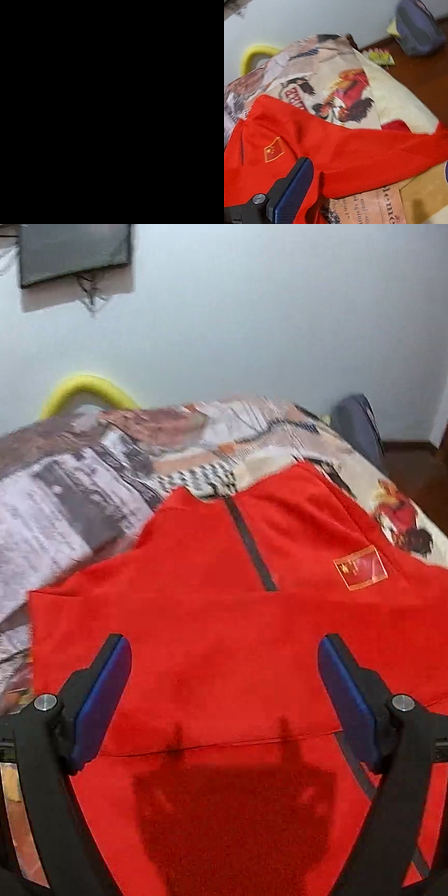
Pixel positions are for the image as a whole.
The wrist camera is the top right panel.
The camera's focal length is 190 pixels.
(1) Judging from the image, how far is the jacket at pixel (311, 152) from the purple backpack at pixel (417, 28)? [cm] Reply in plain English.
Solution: The distance of the jacket at pixel (311, 152) from the purple backpack at pixel (417, 28) is about 111 centimeters.
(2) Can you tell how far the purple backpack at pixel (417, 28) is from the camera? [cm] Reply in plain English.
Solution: The z-distance from the camera to the purple backpack at pixel (417, 28) is 106 centimeters.
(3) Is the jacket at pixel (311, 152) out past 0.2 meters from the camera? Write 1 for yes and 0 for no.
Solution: 1
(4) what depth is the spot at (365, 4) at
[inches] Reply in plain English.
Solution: The spot at (365, 4) lies at roughly 45 inches from the camera.
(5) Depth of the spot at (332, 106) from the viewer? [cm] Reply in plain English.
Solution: From where the picture was taken, the spot at (332, 106) is about 47 centimeters away.
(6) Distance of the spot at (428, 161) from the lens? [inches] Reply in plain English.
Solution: From the viewpoint of this photo, the spot at (428, 161) is 10 inches away.
